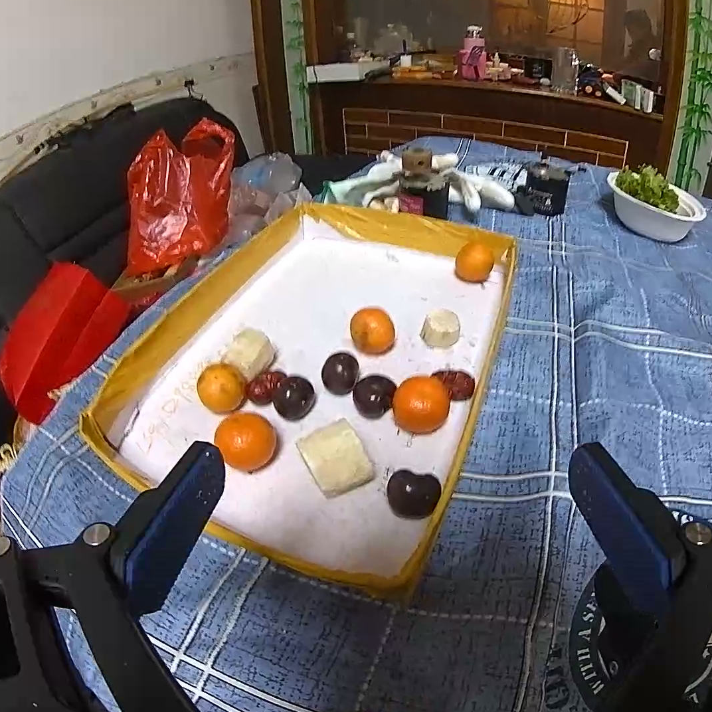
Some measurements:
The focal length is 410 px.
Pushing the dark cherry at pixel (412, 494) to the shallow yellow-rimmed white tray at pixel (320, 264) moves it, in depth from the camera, farther
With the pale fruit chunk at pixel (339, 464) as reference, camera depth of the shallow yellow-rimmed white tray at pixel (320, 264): farther.
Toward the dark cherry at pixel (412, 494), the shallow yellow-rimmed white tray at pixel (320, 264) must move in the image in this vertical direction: down.
